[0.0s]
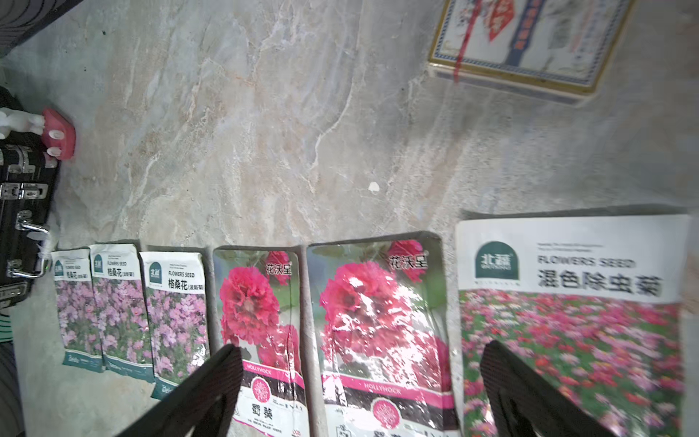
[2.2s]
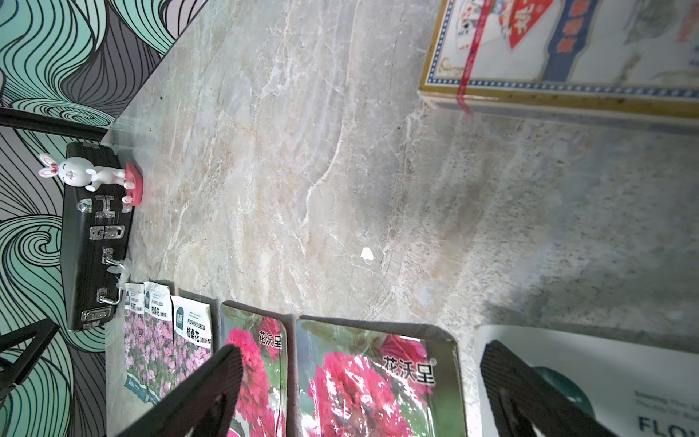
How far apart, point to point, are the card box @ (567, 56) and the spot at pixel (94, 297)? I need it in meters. 0.732
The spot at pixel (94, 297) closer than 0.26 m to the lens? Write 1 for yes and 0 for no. 0
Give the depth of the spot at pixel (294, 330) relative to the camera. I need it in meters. 0.180
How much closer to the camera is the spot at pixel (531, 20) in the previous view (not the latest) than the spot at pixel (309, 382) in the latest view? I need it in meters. 0.033
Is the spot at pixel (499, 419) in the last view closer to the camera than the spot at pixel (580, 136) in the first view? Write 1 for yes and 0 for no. 1
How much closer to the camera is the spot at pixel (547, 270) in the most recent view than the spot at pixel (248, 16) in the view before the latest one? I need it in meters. 0.126
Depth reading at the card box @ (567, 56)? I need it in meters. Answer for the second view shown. 0.082
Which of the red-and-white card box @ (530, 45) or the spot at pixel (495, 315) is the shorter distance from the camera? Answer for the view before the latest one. red-and-white card box @ (530, 45)
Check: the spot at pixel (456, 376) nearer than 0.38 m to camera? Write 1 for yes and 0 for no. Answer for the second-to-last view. 1
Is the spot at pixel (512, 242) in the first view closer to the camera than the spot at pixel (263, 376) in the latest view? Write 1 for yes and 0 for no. 1
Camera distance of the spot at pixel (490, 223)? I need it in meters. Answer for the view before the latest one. 0.162
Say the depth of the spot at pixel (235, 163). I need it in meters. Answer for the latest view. 0.231
